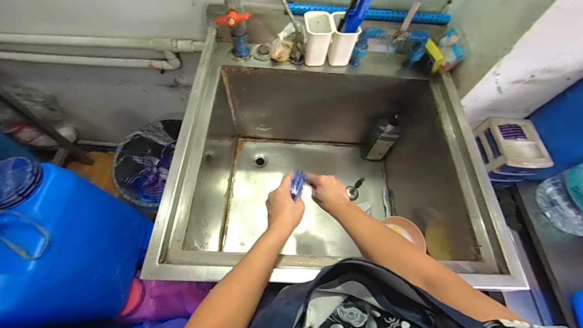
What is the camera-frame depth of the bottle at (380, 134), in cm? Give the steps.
Edges: (397, 114), (370, 161)
Real size across the line of sight ~ 20.1 cm
Apparent size = sqrt((397 - 370)**2 + (161 - 114)**2) = 54 px
Focal length ~ 250 px
Depth = focal length * real size / apparent size = 250 * 20.1 / 54 = 93.1 cm
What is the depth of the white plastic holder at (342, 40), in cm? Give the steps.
Edges: (344, 11), (340, 66)
Real size across the line of sight ~ 15.5 cm
Apparent size = sqrt((344 - 340)**2 + (66 - 11)**2) = 55 px
Depth = focal length * real size / apparent size = 250 * 15.5 / 55 = 70.5 cm
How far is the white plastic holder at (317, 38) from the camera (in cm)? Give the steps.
Edges: (319, 11), (320, 66)
Real size across the line of sight ~ 15.3 cm
Apparent size = sqrt((320 - 319)**2 + (66 - 11)**2) = 55 px
Depth = focal length * real size / apparent size = 250 * 15.3 / 55 = 69.5 cm
